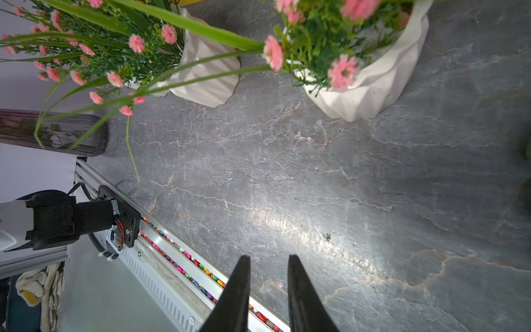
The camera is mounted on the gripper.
### Q: Based on the wrist camera image, which vertical direction must the end effector shift to point directly at the white pot at (375, 91)? Reply in plain English.
To be aimed dead at the white pot at (375, 91), I should move in my camera view up.

### Give the lateral move that would center the gripper on the white pot at (375, 91). (Unit: cm) Reply in plain English.
Laterally, the white pot at (375, 91) lies away from the gripper tips by 7.1 centimetres to the right.

### Could you estimate how far the white pot at (375, 91) is from the camera (cm)? Reply in plain English.
The photo places the white pot at (375, 91) at a depth of 12.4 centimetres.

